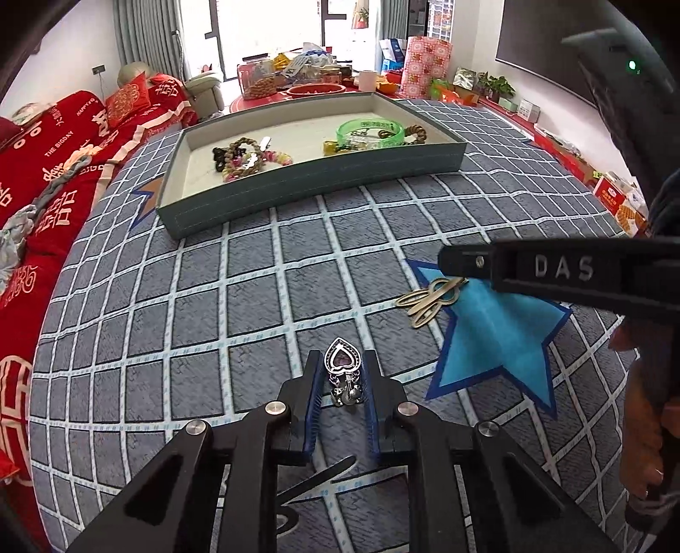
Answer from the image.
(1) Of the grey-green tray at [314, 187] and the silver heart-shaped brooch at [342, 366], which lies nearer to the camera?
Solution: That's the silver heart-shaped brooch.
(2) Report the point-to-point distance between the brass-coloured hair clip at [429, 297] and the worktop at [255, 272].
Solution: roughly 10.9 cm
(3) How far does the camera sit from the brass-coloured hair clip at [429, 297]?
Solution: Somewhere near 14.9 cm.
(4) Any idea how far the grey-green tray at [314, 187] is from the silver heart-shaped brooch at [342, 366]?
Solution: 14.3 cm
